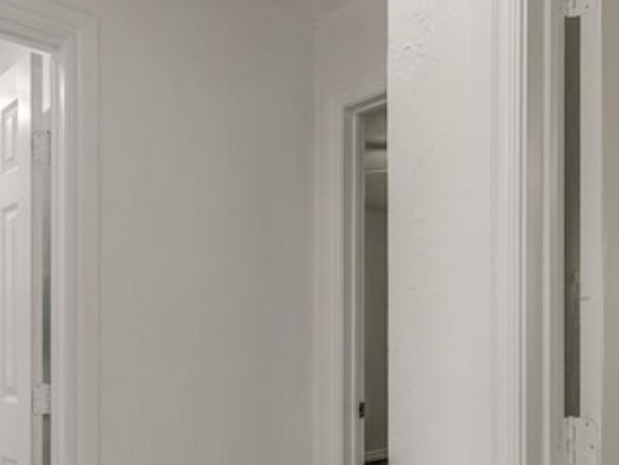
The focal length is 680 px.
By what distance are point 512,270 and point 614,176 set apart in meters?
0.26

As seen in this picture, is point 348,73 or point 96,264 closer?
point 96,264

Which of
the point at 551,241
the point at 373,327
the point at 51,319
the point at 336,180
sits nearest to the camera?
the point at 551,241

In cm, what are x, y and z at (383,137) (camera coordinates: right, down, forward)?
(46, -57, 431)

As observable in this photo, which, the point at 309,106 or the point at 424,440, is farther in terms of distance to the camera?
the point at 309,106

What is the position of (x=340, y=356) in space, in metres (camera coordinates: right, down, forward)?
(0.12, 0.48, 2.55)

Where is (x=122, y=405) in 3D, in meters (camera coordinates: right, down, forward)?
(-0.58, 0.53, 2.06)

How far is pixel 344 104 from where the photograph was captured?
2.64 metres

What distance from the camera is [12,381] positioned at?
213 centimetres

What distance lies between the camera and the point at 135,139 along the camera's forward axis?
7.21ft

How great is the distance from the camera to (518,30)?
1.02 meters

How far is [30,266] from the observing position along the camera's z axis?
6.83ft

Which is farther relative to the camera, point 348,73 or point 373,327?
point 373,327

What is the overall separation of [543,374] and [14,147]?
1.86 metres

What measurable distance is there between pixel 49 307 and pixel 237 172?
2.64ft

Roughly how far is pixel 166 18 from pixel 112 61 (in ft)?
0.90

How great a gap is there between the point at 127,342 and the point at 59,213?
0.43 m

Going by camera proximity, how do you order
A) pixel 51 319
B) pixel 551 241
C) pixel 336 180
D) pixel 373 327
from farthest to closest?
1. pixel 373 327
2. pixel 336 180
3. pixel 51 319
4. pixel 551 241

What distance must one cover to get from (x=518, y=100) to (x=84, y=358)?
1.48m

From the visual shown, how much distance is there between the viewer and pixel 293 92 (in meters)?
2.69

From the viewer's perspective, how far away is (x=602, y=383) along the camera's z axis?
1013mm

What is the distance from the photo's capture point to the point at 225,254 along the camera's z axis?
239cm

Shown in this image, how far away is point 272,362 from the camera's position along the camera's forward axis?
8.16 ft
